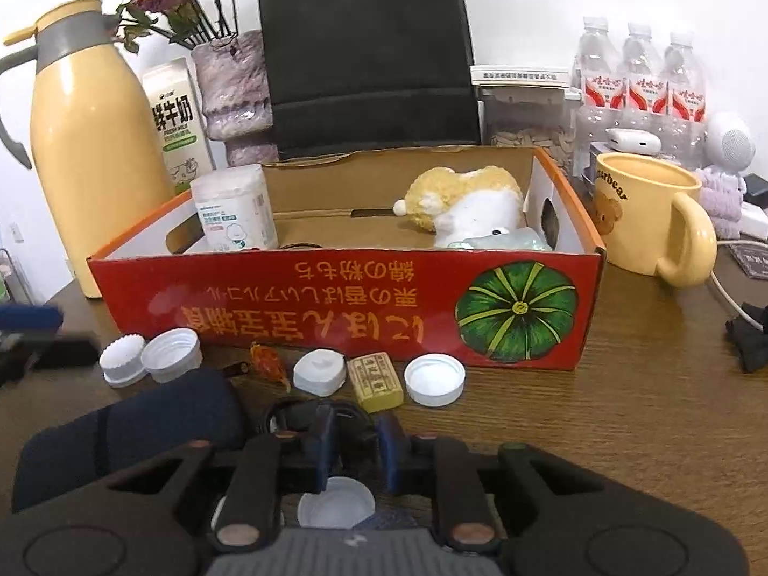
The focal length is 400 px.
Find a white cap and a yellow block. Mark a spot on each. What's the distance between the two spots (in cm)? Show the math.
White cap: at (335, 509), depth ~ 13.8 cm
Yellow block: at (375, 387), depth ~ 19.3 cm
Difference in the image plane ~ 4.1 cm
Depth difference = 19.3 - 13.8 = 5.5 cm
Distance = sqrt(difference in the image plane**2 + depth difference**2) = sqrt(4.1**2 + 5.5**2) = 6.9 cm
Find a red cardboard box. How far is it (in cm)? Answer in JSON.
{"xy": [338, 304], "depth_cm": 20.5}
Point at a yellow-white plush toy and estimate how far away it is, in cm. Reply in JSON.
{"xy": [467, 202], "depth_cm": 28.1}
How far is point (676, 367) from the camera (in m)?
0.176
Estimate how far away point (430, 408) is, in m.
0.190
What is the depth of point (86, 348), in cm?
16.2
